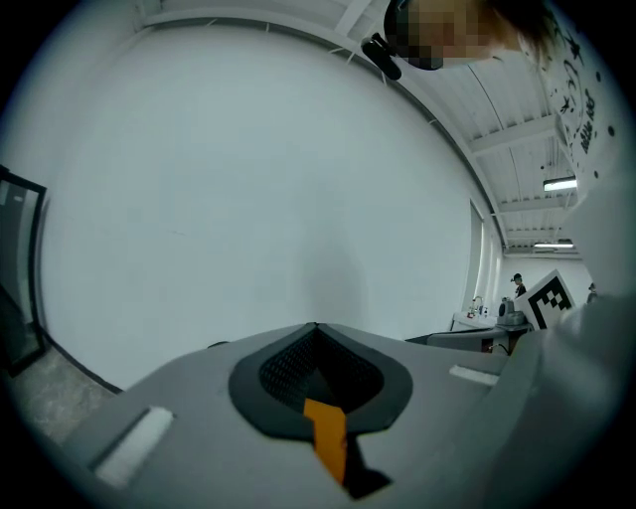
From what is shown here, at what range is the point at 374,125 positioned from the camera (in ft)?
2.484

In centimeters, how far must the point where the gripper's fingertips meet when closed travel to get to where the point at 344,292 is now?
57.7

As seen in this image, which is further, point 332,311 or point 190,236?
point 332,311

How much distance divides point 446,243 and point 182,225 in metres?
1.689

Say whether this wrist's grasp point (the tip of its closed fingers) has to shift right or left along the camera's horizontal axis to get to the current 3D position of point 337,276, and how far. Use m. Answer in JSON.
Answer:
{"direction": "right", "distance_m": 0.074}

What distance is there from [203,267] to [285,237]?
319 millimetres

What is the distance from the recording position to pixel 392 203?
783 millimetres

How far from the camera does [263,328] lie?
1.719 ft

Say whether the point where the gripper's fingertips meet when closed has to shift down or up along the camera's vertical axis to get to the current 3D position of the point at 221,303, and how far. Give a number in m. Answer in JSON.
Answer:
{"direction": "down", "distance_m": 0.131}

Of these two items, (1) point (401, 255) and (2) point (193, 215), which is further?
(1) point (401, 255)

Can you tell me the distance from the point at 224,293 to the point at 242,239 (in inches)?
8.18

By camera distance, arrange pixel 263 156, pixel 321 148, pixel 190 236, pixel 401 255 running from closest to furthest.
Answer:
pixel 190 236 → pixel 263 156 → pixel 321 148 → pixel 401 255

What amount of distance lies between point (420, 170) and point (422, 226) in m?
0.446

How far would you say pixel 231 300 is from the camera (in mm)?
481

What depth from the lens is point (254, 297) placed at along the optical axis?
1.692ft

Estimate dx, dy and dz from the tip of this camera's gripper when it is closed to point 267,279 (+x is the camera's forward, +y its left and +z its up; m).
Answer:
(0.425, 0.196, -0.049)

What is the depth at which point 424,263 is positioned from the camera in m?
0.909

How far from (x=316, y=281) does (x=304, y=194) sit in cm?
36.4

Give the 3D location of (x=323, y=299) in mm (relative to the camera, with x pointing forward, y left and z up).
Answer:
(621, -20, -202)

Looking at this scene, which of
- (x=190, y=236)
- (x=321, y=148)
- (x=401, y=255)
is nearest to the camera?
(x=190, y=236)

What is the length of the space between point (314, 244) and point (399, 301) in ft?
2.077

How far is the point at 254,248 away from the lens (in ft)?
1.700

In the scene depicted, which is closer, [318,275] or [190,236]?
[190,236]

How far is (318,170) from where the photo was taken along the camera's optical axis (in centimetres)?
61.4

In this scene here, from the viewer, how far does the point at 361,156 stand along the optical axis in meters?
0.707

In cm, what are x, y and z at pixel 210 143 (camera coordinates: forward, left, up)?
(43.7, 42.7, 42.9)

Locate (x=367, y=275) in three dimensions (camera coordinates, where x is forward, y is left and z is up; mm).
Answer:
(711, -237, -116)
